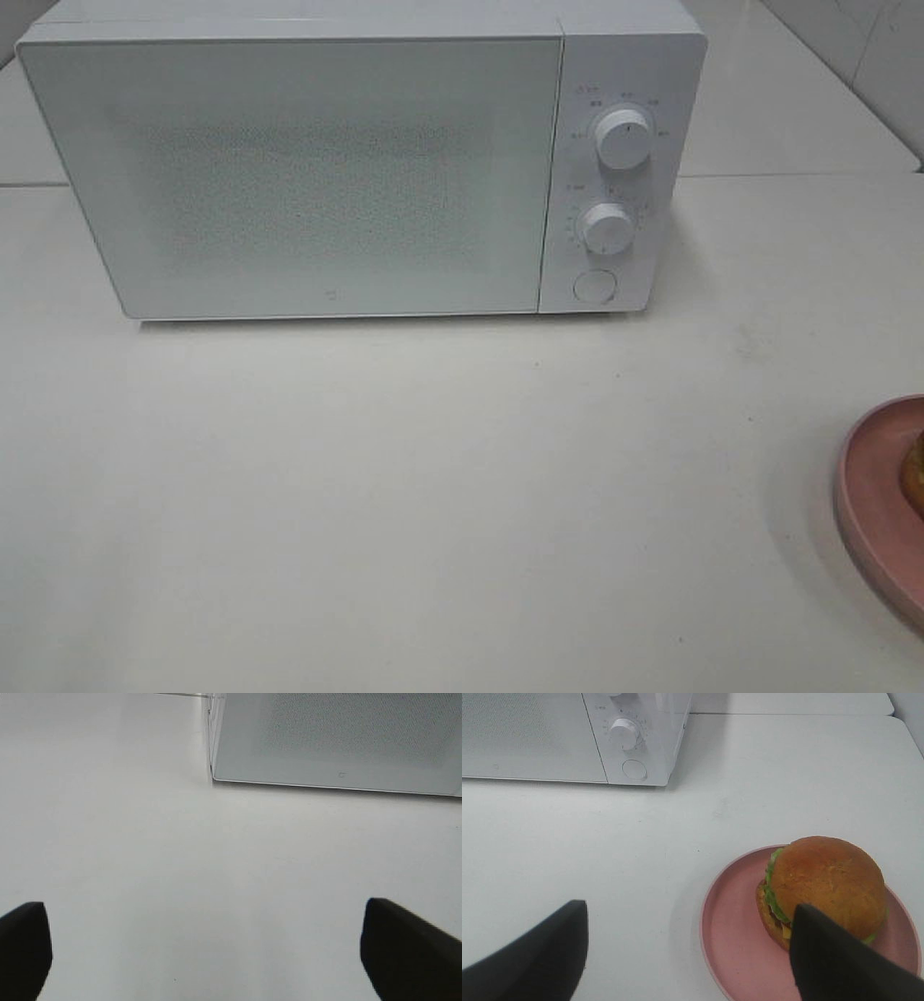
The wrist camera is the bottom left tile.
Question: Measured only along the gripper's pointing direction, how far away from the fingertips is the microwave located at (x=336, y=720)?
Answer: ~38.2 cm

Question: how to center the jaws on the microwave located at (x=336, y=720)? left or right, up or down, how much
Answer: right 15.9 cm / up 2.7 cm

